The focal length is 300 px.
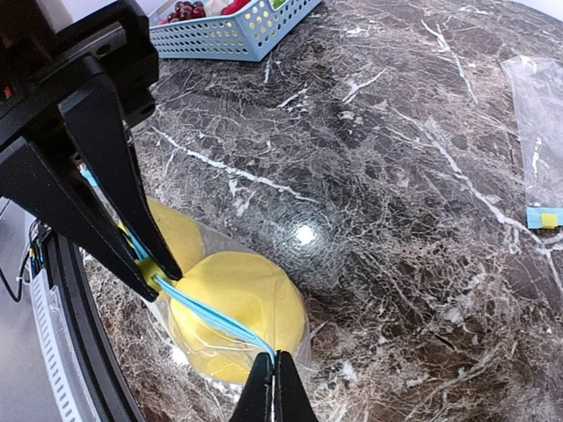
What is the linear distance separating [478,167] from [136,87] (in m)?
0.248

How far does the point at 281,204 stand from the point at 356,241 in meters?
0.073

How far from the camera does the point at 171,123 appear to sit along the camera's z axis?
1.245 feet

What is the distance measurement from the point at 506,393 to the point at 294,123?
29.7cm

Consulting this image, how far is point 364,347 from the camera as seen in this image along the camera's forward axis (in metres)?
0.183

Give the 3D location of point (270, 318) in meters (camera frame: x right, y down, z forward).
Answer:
(-0.001, 0.050, 0.135)

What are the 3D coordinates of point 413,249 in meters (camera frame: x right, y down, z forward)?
(0.101, 0.027, 0.201)

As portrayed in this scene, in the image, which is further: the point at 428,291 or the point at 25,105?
the point at 428,291

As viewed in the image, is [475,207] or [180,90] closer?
[475,207]

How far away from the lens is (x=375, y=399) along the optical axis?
16.4 cm

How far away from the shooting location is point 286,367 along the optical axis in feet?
0.263

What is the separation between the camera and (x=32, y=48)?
6.4 cm

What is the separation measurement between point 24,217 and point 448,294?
0.671 m

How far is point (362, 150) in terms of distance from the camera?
254 millimetres

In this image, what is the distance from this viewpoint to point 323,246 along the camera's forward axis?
0.228 meters

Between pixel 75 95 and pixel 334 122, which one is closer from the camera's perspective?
pixel 75 95

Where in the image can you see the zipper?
[211,317]

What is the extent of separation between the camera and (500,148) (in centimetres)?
20.5
